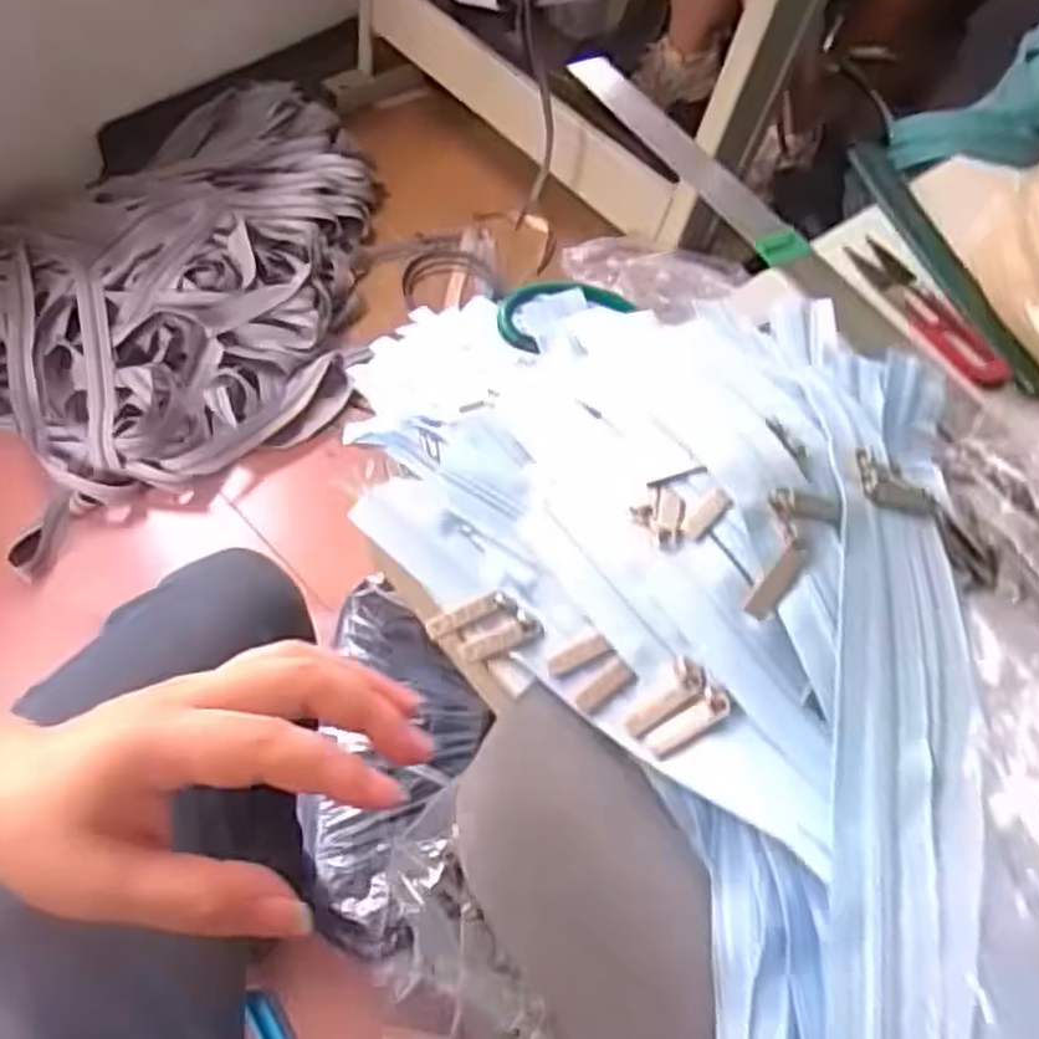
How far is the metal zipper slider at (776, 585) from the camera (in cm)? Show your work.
Opposite edges: (805, 548), (750, 616)
Real size ≈ 3.4 cm
Apparent size = √((805 − 750)² + (616 − 548)²) = 87 px
Focal length ≈ 890 px
Distance = focal length × real size ÷ apparent size = 890 × 3.4 ÷ 87 = 34.8 cm
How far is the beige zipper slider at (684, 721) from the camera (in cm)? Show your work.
Opposite edges: (652, 754), (727, 695)
Real size ≈ 3.8 cm
Apparent size = √((727 − 652)² + (754 − 695)²) = 95 px
Distance = focal length × real size ÷ apparent size = 890 × 3.8 ÷ 95 = 35.6 cm
